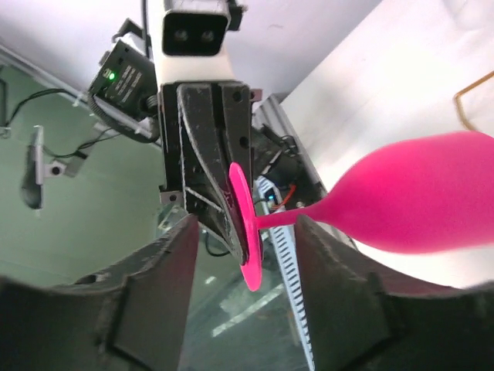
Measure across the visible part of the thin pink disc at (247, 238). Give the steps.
Physical size ~ 7.6 cm
Edge pixels: (239, 165), (254, 290)
Apparent size = sqrt((254 - 239)**2 + (290 - 165)**2) = 126 px
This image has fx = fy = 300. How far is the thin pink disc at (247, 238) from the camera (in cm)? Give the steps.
Depth = focal length * physical size / apparent size = 300 * 7.6 / 126 = 18.1 cm
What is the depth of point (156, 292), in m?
0.081
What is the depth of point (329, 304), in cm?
8.9
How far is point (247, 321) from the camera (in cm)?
50.8
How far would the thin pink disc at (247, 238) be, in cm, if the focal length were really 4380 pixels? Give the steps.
Depth = focal length * physical size / apparent size = 4380 * 7.6 / 126 = 264.2 cm
